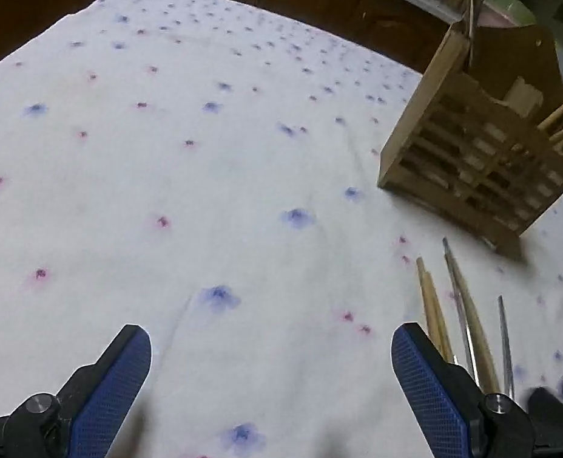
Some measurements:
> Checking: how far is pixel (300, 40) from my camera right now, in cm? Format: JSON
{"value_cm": 45.0}
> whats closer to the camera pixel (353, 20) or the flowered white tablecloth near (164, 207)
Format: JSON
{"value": "flowered white tablecloth near (164, 207)"}
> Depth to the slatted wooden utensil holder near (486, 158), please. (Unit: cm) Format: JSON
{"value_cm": 25.1}
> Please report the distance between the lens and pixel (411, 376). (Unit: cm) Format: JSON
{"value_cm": 9.9}
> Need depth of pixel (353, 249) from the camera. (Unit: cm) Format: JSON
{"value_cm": 23.9}
